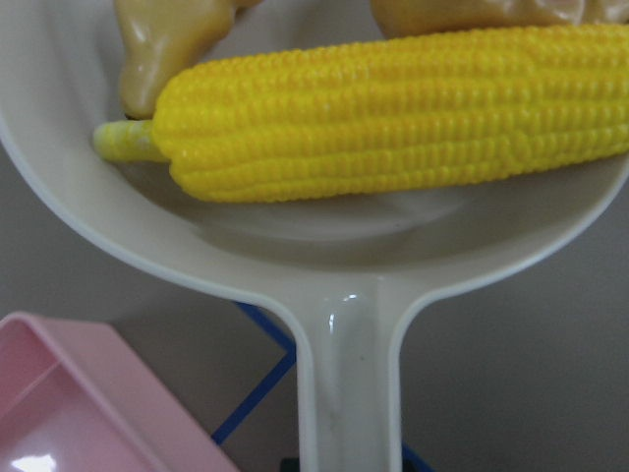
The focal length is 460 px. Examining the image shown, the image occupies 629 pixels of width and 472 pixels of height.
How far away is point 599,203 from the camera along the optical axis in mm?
133

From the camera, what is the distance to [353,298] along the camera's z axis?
13.9 cm

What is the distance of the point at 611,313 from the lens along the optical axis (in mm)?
348

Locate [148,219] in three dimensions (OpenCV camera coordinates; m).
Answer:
(-0.053, -0.006, 0.145)

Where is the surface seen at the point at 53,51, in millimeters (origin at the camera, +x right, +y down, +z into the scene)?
(-89, -64, 155)

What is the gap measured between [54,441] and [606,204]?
0.41 meters

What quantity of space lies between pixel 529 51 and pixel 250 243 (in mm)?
102

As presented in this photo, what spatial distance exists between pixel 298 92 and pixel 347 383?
3.28 inches

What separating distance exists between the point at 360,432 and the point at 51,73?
0.15m

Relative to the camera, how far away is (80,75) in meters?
0.16

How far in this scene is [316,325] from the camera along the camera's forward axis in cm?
13.2

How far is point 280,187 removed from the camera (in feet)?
0.45

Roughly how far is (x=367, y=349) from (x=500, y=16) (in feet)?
0.34

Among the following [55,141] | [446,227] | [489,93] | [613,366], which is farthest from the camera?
[613,366]

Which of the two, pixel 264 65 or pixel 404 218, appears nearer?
pixel 264 65

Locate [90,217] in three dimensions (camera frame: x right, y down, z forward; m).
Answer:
(-0.062, -0.006, 0.127)

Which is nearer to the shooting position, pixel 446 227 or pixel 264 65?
pixel 264 65

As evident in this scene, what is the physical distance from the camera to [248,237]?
0.16 meters

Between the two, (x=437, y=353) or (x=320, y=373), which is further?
(x=437, y=353)

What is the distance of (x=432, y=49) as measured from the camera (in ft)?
0.41

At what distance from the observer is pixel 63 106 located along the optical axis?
0.501 feet

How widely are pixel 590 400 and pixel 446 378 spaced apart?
106 mm

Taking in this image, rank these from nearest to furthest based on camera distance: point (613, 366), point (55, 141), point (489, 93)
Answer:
point (489, 93)
point (55, 141)
point (613, 366)
